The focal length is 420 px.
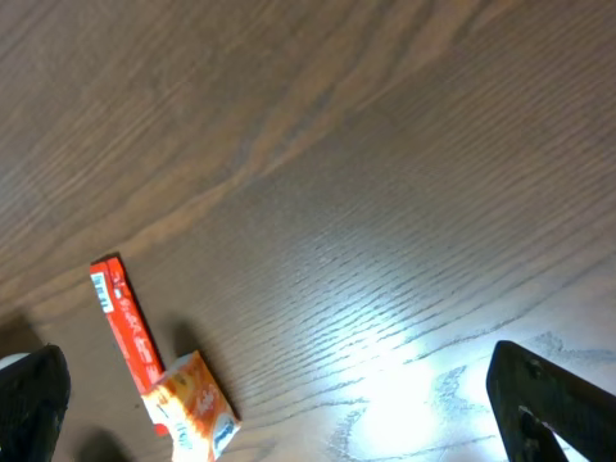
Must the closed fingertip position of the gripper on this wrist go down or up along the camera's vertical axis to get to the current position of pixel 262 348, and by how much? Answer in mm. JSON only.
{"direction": "down", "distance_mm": 56}

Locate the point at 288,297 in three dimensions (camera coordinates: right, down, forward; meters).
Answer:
(-0.015, 0.048, 0.304)

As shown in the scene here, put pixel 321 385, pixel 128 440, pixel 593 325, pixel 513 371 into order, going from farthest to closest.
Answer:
1. pixel 128 440
2. pixel 321 385
3. pixel 593 325
4. pixel 513 371

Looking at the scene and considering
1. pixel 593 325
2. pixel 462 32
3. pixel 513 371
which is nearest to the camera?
pixel 513 371

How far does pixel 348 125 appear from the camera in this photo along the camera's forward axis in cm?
26.7

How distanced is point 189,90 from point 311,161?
0.099 m

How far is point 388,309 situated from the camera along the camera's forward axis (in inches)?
11.45

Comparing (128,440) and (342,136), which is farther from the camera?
(128,440)

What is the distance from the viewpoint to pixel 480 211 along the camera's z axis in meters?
0.264

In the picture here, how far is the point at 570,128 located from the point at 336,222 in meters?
0.143

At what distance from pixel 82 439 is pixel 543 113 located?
0.461 meters

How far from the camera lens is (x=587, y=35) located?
0.766 feet

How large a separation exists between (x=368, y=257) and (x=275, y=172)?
8.5 cm

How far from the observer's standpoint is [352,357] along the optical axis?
0.305m

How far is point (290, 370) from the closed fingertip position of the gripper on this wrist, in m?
0.234

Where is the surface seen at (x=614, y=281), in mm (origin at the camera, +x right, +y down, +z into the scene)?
(179, 30, 259)

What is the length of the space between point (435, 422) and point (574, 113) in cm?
21.8

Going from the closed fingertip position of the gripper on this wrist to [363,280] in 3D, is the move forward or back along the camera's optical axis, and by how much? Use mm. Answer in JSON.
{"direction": "forward", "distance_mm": 195}

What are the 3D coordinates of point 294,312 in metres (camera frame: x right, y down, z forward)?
(-0.010, 0.060, 0.305)

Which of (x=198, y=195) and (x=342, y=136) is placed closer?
(x=342, y=136)

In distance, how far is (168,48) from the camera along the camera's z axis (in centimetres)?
27.9

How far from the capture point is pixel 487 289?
0.275 meters

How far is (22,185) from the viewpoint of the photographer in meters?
0.330

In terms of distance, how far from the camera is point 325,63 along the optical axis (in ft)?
0.857

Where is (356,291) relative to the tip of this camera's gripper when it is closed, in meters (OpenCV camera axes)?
(0.041, 0.008, 0.198)

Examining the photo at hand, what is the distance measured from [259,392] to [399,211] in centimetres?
17.9

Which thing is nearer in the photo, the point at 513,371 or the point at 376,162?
the point at 513,371
